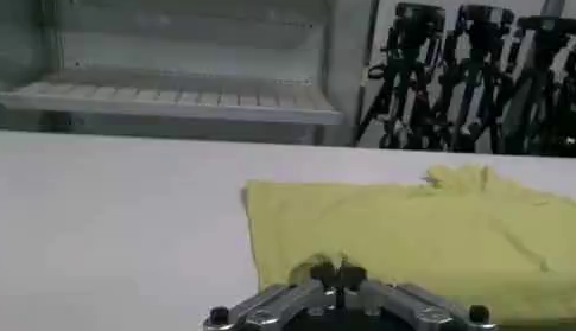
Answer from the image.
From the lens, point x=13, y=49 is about 44.7 inches away.
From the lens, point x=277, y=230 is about 17.4 inches away.
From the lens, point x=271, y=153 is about 26.1 inches away.
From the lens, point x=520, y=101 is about 59.3 inches away.
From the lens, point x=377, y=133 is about 61.8 inches away.
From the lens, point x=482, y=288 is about 14.4 inches away.
